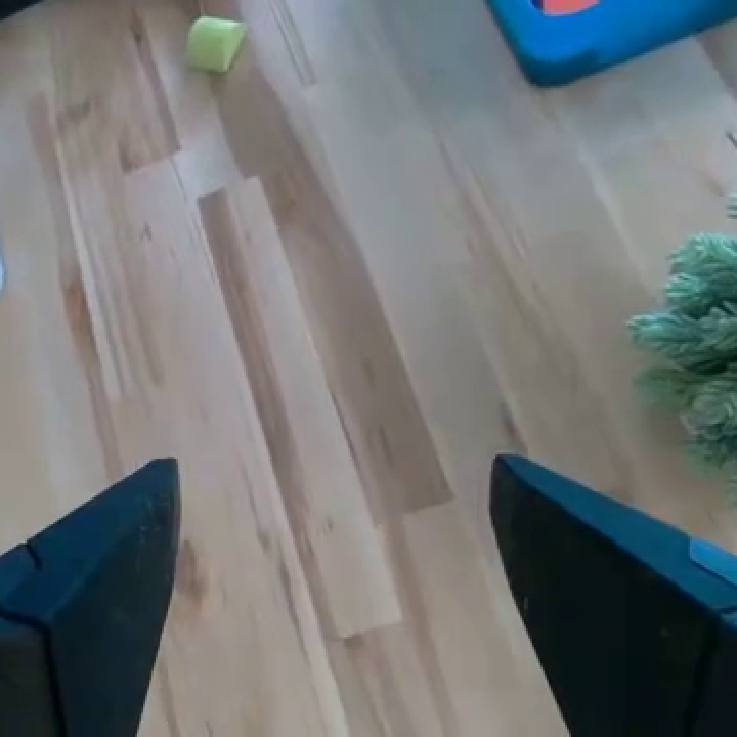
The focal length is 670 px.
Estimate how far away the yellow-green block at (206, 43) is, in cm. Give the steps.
Real span ≈ 3.5 cm
Opposite edges: (187, 40), (237, 48)
Span in the image = √((237 − 187)² + (48 − 40)²) = 51 px
Depth = focal length × real span ÷ span in the image = 670 × 3.5 ÷ 51 = 46.0 cm
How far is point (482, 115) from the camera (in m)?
0.402
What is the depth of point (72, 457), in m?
0.406
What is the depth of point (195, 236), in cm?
42.7
